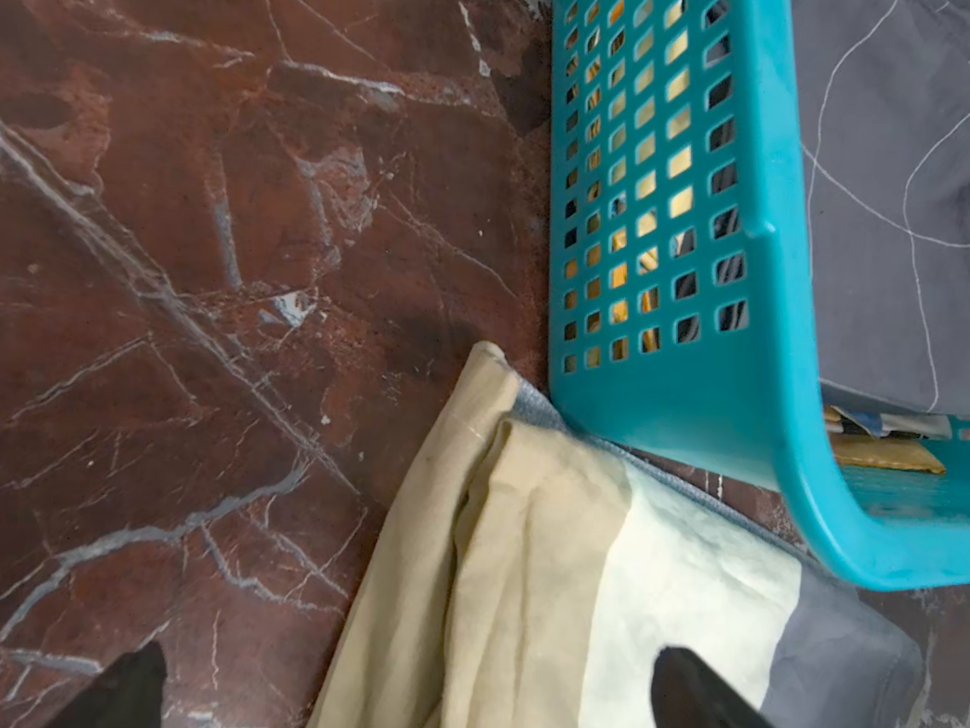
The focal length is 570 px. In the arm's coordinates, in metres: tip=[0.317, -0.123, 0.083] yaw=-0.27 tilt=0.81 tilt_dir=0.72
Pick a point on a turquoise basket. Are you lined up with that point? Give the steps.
Turquoise basket: pixel (682, 323)
Spot straight below the gripper: (272, 596)
Gap right in the image ≈ 0.084 m
Gap up in the image ≈ 0.066 m
Image right, in the arm's axes = (cos(yaw), sin(yaw)) = (cos(-0.27), sin(-0.27)) = (0.964, -0.267)
Image up, in the arm's axes = (-sin(yaw), cos(yaw)) = (0.267, 0.964)
Move = gap right × image right + gap up × image up = 0.084 × (0.964, -0.267) + 0.066 × (0.267, 0.964) = (0.099, 0.041) m
New position = tip + move = (0.317, -0.123) + (0.099, 0.041) = (0.416, -0.082) m
Distance to move = √(0.099² + 0.041²) = 0.107 m
Lined up (within 0.02 m)? 0.107 ≥ 0.02, so no
